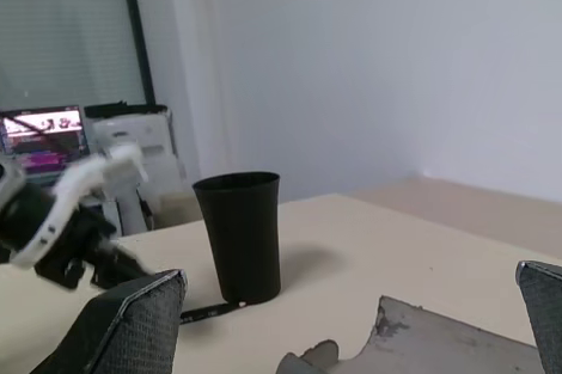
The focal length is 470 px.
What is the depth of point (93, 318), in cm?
7.1
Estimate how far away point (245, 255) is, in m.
0.429
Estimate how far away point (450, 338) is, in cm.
31.2
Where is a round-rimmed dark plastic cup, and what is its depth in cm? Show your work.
Pixel: (230, 230)
Endpoints: (210, 238), (278, 238)
Size in pixels = 278 − 210 = 68 px
Physical size ≈ 6.4 cm
Depth = focal length × physical size / size in pixels = 470 × 6.4 / 68 = 44.2 cm
